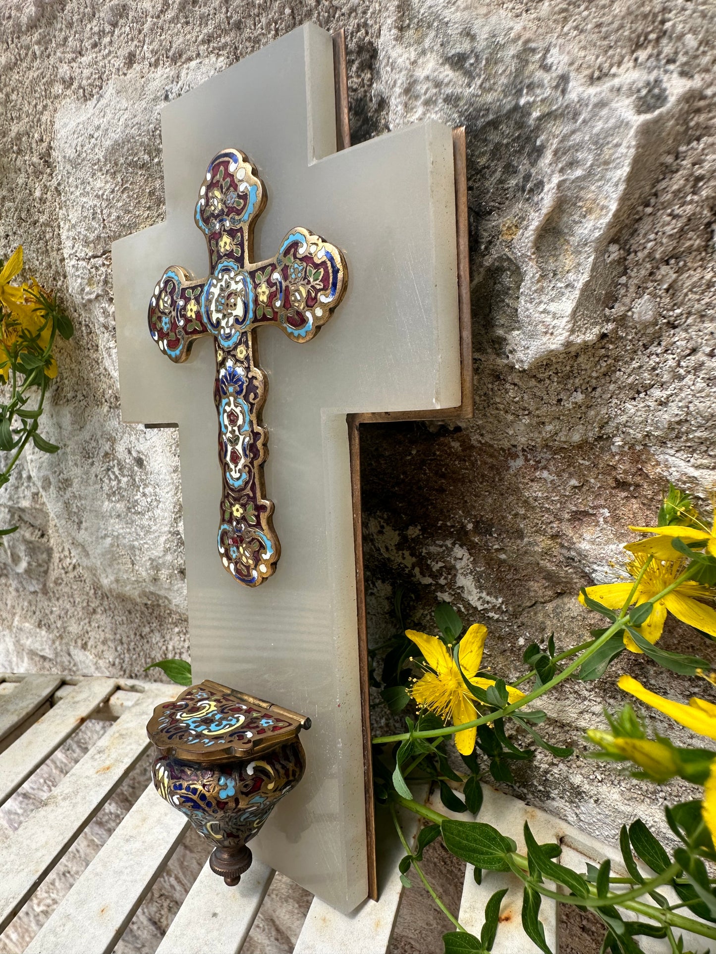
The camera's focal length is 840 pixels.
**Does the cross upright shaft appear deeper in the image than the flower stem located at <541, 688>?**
Yes.

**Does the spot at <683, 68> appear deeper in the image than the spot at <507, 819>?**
No.

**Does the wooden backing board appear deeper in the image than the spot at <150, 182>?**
No.

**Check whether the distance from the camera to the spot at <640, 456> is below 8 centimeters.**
No.

